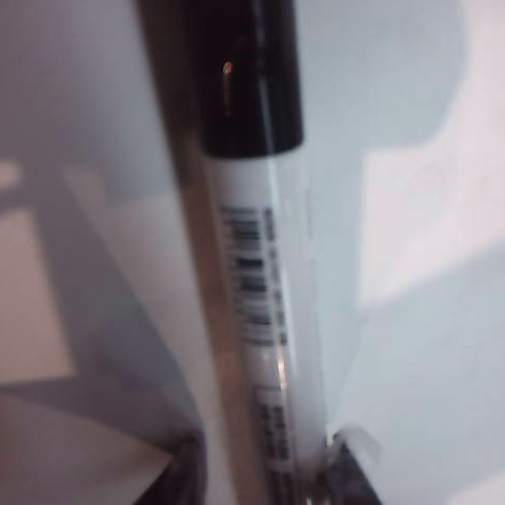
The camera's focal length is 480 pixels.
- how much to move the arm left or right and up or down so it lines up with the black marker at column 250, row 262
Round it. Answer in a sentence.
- Jog 0 centimetres left and 4 centimetres up.
